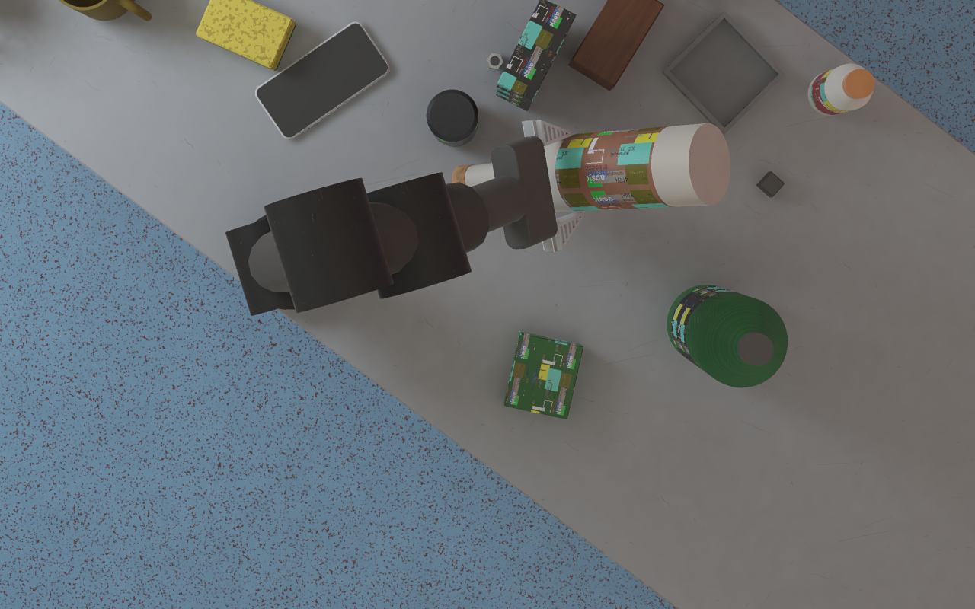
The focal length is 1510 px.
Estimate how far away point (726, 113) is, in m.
1.667
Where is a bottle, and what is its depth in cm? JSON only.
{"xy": [631, 168], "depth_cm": 141.3}
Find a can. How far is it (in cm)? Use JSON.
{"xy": [452, 117], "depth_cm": 153.6}
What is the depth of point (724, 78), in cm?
166.5
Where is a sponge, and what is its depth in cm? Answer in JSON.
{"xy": [247, 30], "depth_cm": 162.6}
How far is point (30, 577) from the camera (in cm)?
236.9
